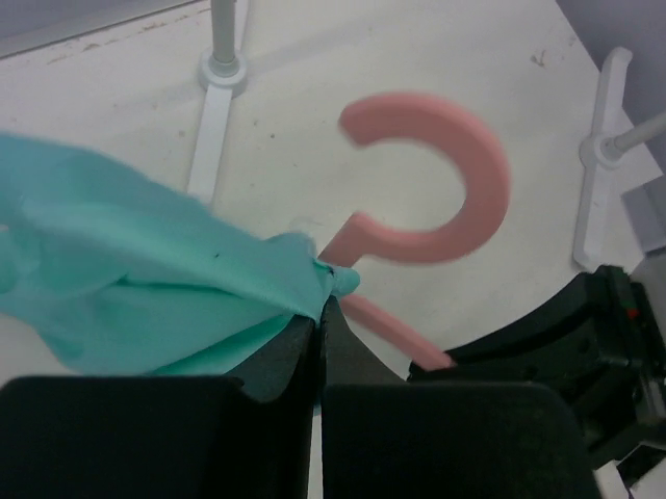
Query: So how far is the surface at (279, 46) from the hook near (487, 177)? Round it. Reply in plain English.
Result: A string stretched from the surface at (279, 46) to the hook near (487, 177) would measure 19 inches.
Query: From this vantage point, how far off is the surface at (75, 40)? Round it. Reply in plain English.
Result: The distance between the lens and the surface at (75, 40) is 19 inches.
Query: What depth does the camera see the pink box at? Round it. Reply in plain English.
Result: I'd need a view that shows the pink box, and this one doesn't.
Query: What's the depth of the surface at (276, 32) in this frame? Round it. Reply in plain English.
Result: In this image, the depth of the surface at (276, 32) is roughly 21 inches.
